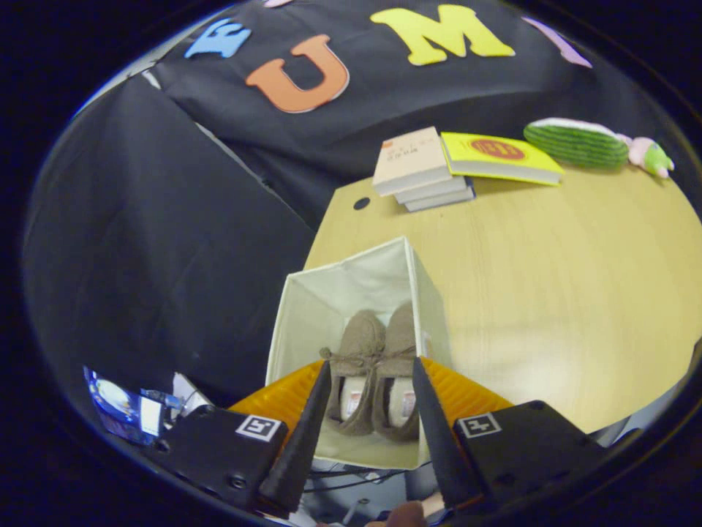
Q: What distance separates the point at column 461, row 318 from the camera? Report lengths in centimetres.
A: 34.8 cm
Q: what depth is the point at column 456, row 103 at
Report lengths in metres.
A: 0.488 m
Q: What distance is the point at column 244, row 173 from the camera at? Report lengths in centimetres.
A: 82.9 cm
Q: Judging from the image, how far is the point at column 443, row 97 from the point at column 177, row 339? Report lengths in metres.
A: 1.349 m
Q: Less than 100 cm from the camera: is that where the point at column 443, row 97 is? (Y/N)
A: Y
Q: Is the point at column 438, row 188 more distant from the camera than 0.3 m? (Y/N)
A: Y
